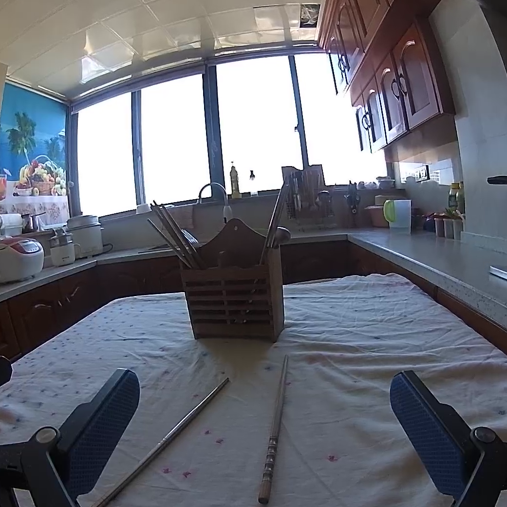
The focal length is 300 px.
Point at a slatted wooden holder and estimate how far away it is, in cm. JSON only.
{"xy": [234, 298], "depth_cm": 44.6}
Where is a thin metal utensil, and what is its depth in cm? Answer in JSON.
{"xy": [188, 419], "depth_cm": 26.8}
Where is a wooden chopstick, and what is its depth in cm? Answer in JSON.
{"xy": [263, 496], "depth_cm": 17.1}
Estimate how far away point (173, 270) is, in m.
1.559
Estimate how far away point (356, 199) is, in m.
1.749
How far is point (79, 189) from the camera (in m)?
2.221
